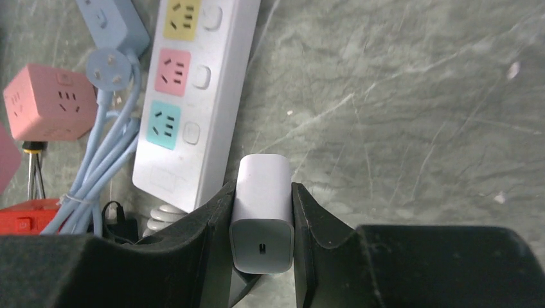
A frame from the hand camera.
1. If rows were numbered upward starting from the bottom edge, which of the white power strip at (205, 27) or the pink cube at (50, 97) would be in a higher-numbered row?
the white power strip
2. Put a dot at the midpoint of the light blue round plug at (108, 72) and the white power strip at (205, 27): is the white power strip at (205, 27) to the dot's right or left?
right
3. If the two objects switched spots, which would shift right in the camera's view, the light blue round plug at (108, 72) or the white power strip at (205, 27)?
the light blue round plug
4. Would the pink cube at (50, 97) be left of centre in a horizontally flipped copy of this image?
no
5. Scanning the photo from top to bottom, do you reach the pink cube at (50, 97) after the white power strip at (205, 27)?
yes
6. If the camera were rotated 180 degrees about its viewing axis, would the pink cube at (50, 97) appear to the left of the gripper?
no
